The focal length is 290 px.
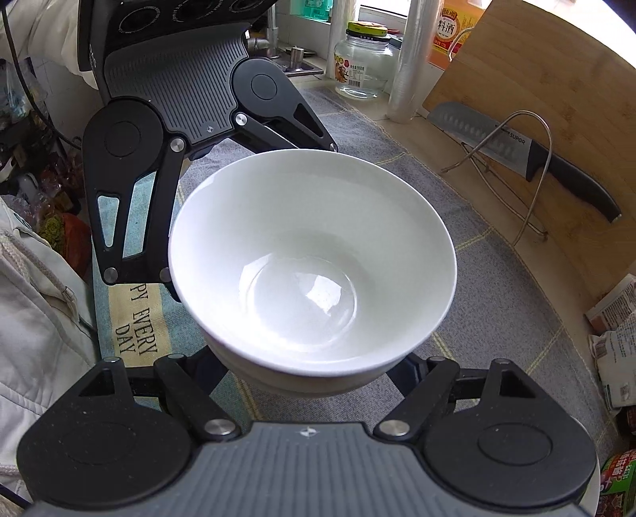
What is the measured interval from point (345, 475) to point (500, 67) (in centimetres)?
43.8

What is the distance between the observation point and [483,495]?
0.031m

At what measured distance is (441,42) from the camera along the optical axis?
348 mm

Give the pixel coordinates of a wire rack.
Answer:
(532,191)

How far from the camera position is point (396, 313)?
0.378ft

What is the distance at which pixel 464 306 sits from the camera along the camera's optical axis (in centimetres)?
24.7

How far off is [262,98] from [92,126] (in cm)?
9.5

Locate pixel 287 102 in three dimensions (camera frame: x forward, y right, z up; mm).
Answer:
(158, -13, 102)

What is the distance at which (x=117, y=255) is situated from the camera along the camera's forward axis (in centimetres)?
11.5

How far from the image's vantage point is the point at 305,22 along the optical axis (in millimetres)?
628

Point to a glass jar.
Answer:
[359,63]

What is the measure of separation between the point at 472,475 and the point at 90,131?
0.567 ft

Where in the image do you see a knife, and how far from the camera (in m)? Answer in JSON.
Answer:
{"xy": [528, 152], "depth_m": 0.242}

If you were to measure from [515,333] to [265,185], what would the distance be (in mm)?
264

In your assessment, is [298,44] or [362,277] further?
[298,44]

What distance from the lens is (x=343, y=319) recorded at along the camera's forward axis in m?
0.129

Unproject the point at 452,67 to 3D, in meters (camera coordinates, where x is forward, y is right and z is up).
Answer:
(0.311, 0.207, 0.295)

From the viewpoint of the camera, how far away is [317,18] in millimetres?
611

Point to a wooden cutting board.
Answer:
(548, 119)

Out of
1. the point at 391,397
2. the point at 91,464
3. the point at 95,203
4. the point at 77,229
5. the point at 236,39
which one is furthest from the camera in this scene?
the point at 77,229

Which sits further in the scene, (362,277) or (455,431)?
(362,277)
